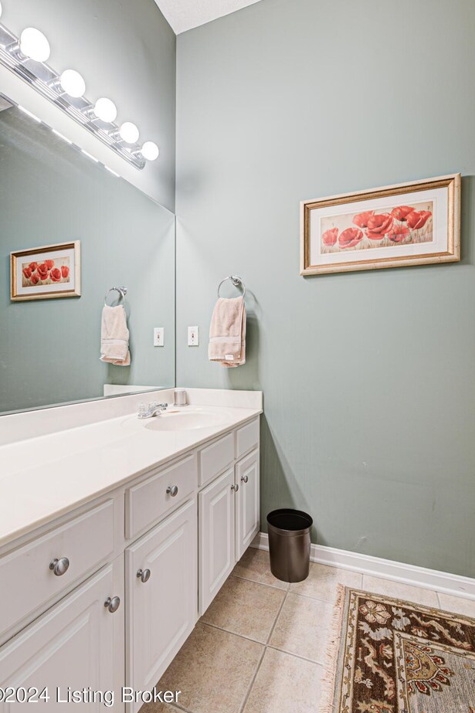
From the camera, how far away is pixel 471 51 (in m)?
1.47

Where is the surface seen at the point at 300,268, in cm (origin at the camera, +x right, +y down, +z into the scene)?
(32, -45, 174)

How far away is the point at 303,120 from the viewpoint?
1754mm

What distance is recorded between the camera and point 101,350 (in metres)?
1.48

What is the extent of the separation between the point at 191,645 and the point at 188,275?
1717 mm

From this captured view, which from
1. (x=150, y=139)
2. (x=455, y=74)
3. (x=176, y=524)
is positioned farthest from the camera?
(x=150, y=139)

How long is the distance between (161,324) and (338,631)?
1592 mm

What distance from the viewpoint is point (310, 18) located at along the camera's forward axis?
68.6 inches

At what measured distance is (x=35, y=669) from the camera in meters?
0.61

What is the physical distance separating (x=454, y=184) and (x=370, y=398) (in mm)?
1001

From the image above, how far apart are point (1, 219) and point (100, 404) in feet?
2.50

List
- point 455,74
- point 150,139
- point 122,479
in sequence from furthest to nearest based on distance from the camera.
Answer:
point 150,139
point 455,74
point 122,479

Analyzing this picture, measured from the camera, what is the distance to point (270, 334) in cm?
182

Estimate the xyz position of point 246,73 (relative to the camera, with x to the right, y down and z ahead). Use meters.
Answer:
(0.05, -1.55, 1.87)

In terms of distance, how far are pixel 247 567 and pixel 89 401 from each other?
112 cm

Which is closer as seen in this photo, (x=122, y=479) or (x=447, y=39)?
(x=122, y=479)

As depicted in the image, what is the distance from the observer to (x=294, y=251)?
176cm

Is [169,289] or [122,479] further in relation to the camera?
[169,289]

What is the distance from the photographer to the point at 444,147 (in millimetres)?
1507

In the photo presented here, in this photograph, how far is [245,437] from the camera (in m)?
1.62

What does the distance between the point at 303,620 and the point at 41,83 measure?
7.31 feet

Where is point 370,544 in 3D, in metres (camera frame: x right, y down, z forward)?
(0.64, 0.91, 1.65)

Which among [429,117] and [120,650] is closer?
[120,650]
